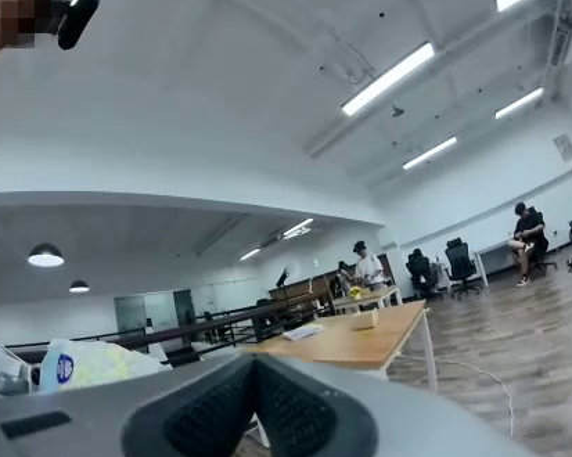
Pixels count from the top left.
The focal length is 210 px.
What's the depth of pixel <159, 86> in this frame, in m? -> 2.10 meters.
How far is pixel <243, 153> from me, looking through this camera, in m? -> 2.73 meters.
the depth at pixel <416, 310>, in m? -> 1.21 meters.
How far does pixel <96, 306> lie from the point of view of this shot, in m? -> 4.63 meters.
